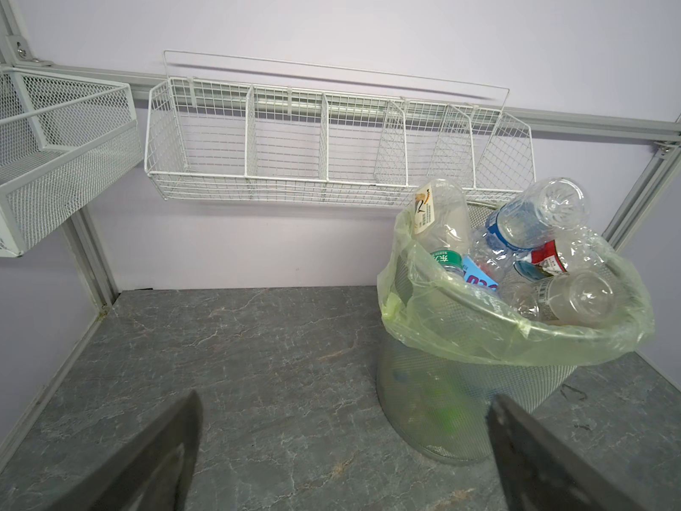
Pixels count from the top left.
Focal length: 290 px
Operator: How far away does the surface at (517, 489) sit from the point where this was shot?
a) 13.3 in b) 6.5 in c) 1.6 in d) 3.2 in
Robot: d
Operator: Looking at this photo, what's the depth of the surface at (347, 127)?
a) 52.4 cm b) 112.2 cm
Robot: a
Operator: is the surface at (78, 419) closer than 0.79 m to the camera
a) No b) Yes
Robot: b
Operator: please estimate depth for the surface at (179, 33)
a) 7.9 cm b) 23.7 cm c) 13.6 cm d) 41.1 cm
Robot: d
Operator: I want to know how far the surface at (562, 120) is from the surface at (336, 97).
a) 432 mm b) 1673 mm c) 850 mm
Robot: a
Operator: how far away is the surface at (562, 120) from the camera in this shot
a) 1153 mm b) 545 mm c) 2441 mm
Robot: b
